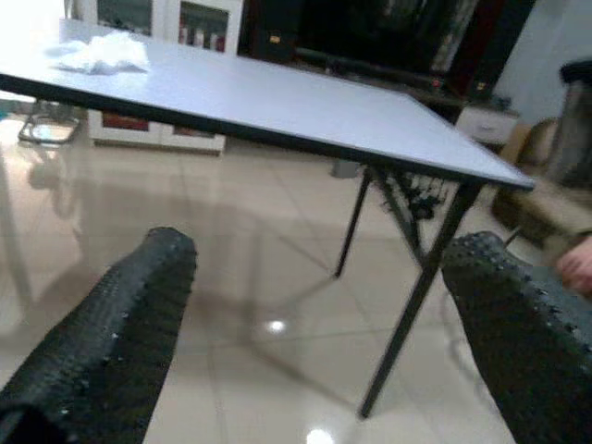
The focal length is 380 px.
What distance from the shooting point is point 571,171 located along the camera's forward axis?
107.1 cm

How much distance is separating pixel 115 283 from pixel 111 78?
603mm

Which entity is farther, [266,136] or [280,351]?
[280,351]

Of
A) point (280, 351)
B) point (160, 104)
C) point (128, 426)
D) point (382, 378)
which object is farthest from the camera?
point (280, 351)

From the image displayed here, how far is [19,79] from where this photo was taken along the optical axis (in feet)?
1.584

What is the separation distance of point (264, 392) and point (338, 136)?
0.649 m

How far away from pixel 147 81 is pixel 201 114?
0.156 meters

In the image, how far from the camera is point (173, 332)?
0.279 ft

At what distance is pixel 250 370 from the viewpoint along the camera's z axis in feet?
3.059

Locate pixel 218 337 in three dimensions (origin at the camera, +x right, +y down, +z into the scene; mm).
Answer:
(-208, 319, 996)

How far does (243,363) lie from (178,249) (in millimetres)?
937

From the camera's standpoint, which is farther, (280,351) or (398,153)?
(280,351)

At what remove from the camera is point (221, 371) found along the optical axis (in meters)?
0.915

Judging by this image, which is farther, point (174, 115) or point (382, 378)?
point (382, 378)

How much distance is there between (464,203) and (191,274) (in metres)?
0.648

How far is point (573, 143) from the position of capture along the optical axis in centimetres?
105.3

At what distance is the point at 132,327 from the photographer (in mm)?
64

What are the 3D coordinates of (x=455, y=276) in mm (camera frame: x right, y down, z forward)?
(40, 15, 95)

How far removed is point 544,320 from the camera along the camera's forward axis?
0.066 m

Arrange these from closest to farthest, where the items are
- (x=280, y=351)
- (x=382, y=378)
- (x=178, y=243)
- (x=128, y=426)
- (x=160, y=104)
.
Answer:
(x=128, y=426) → (x=178, y=243) → (x=160, y=104) → (x=382, y=378) → (x=280, y=351)

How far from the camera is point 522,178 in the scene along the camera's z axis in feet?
2.033

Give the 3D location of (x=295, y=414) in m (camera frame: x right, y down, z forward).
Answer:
(-0.003, 0.456, 0.862)
